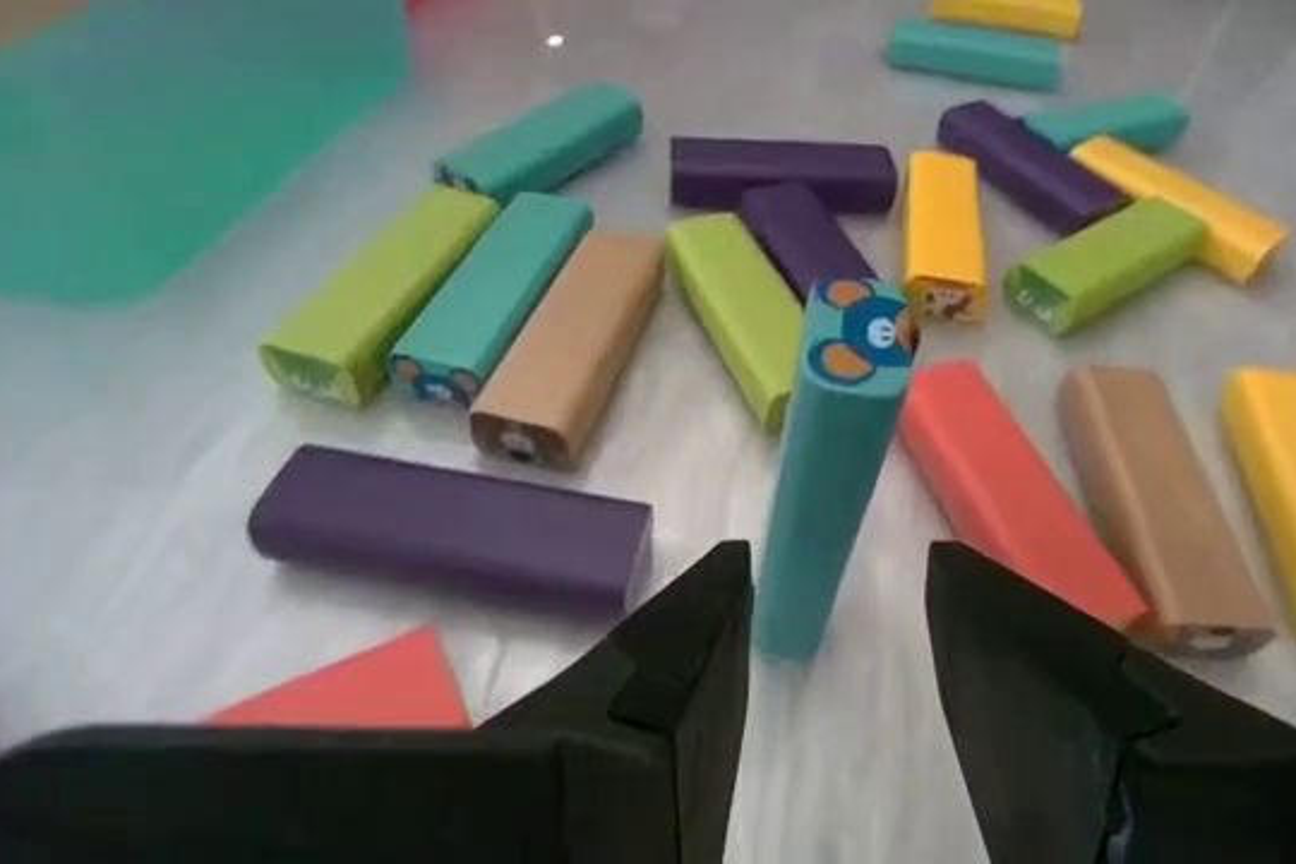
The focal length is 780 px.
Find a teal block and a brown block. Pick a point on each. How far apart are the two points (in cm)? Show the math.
Teal block: pixel (829, 481), depth ≈ 11.4 cm
Brown block: pixel (562, 349), depth ≈ 18.8 cm
Difference across the image ≈ 6.3 cm
Depth difference = 18.8 − 11.4 = 7.4 cm
Total distance = √(difference across the image² + depth difference²) = √(6.3² + 7.4²) = 9.7 cm
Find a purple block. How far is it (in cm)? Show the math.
Location: (454, 529)
Opposite edges: (441, 590), (462, 472)
Size in the image = √((462 − 441)² + (590 − 472)²) = 120 px
Physical size ≈ 2.5 cm
Depth = focal length × physical size / size in the image = 780 × 2.5 / 120 = 16.2 cm
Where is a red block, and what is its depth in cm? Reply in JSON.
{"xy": [346, 685], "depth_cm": 12.9}
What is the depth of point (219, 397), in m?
0.19
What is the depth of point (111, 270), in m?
0.20
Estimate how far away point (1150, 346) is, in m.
0.23
